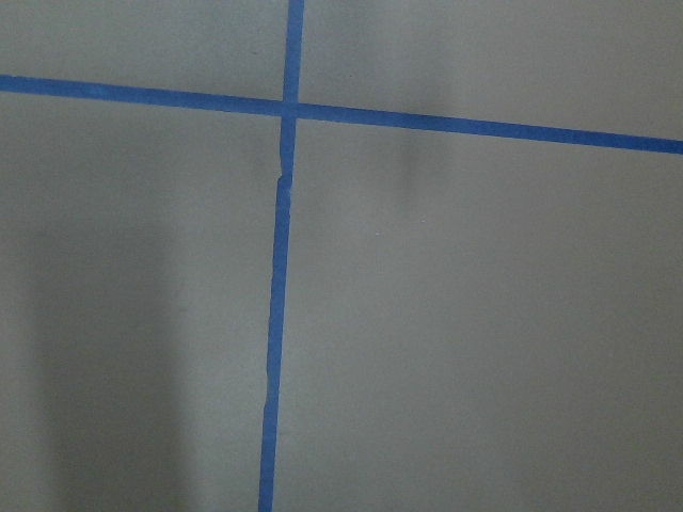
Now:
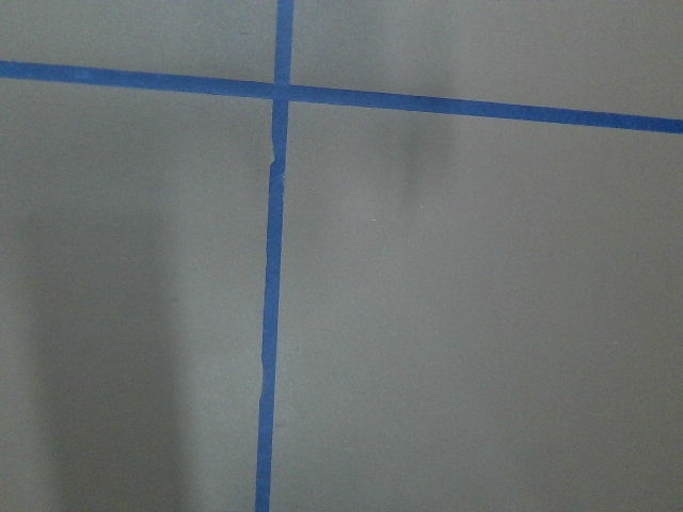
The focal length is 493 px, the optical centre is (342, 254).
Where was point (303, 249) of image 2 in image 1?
[308, 261]
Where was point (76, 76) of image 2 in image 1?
[91, 92]
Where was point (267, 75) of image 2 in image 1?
[276, 93]
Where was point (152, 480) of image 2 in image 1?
[156, 486]
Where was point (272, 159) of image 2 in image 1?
[280, 174]
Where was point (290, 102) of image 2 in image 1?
[298, 120]
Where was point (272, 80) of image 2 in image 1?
[281, 98]
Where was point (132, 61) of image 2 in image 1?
[146, 78]
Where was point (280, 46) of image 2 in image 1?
[288, 65]
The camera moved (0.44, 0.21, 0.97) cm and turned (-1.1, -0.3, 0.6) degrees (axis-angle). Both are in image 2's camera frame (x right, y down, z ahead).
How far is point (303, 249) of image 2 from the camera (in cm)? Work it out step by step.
Same point in image 1: (308, 261)
Lens distortion: small
Without the rotation = (308, 261) rotated by (1.1, 0.3, -0.6) degrees = (311, 252)
Parallax in x = 311 - 303 = 8 px, too small to triangulate
Estimated depth ≈ 33.0 cm
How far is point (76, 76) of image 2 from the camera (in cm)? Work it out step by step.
Same point in image 1: (91, 92)
Lens distortion: small
Without the rotation = (91, 92) rotated by (1.1, 0.3, -0.6) degrees = (91, 85)
Parallax in x = 91 - 76 = 15 px
Pixels from centre = 91 - 342 = -251 px
Depth = (focal length * move right - pixels from centre * move ahead) / parallax = (493 * 0.44 - (-251) * 0.97) / 15 = (216.92 - (-243.47)) / 15 = 460.39 / 15 = 30.7 cm
